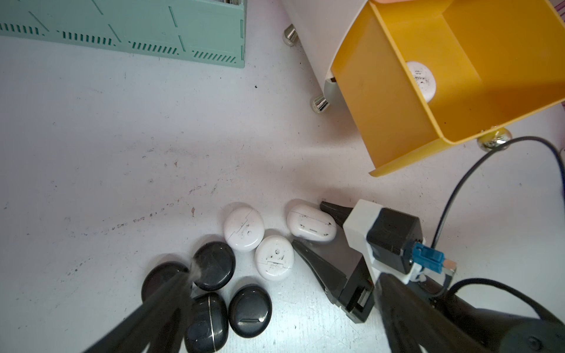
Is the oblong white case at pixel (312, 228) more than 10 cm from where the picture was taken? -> yes
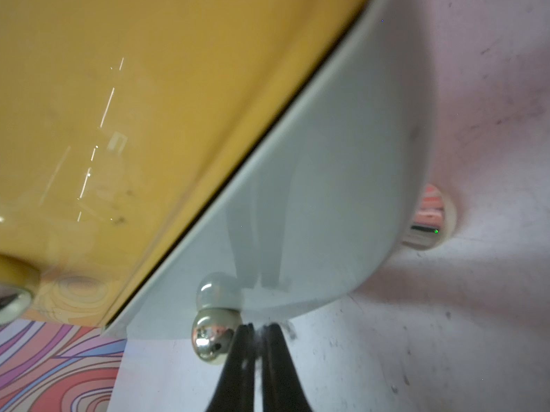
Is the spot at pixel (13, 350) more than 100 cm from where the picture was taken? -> no
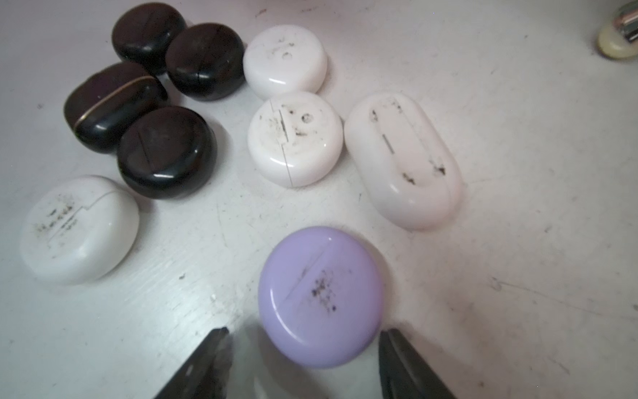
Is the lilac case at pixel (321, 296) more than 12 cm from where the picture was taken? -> no
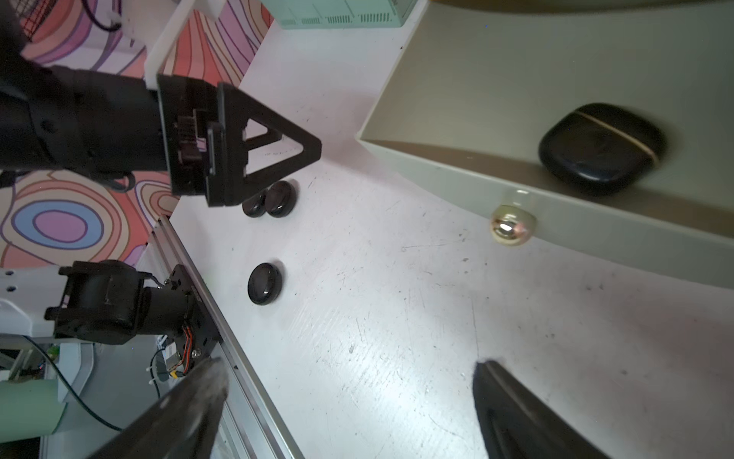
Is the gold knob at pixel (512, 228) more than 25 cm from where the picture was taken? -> no
